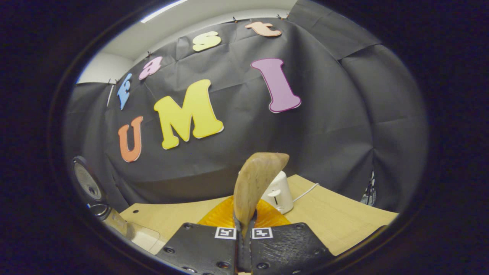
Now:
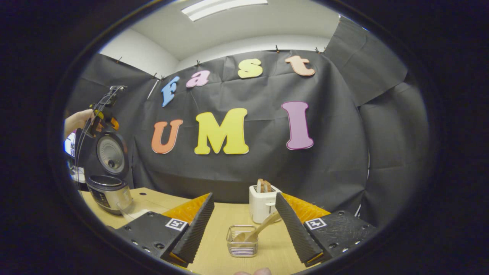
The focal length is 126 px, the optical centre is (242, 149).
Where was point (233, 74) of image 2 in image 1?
[188, 50]
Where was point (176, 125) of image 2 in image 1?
[137, 123]
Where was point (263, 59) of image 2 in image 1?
[220, 30]
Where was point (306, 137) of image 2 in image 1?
[291, 95]
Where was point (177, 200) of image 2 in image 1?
[170, 208]
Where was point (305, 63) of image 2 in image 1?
[268, 27]
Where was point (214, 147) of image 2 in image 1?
[182, 134]
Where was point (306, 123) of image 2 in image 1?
[286, 79]
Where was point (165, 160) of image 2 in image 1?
[139, 168]
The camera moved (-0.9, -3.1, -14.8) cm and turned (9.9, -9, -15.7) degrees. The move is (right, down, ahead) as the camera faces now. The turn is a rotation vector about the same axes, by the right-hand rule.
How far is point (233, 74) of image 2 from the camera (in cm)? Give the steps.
In image 1: (188, 50)
Lens distortion: too large to triangulate
Depth ≈ 82.4 cm
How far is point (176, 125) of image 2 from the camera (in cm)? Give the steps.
In image 1: (137, 123)
Lens distortion: too large to triangulate
Depth ≈ 85.0 cm
